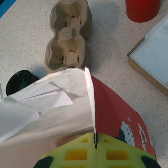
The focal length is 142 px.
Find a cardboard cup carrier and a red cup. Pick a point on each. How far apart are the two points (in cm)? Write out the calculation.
Cardboard cup carrier: pixel (67, 39), depth ~ 35.2 cm
Red cup: pixel (142, 7), depth ~ 34.2 cm
Offset across the image ~ 20.2 cm
Depth offset = 35.2 - 34.2 = 1.0 cm
Distance = sqrt(offset across the image**2 + depth offset**2) = sqrt(20.2**2 + 1.0**2) = 20.2 cm
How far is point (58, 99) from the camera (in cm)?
13.7
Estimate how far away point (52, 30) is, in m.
0.368
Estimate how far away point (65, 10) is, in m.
0.394
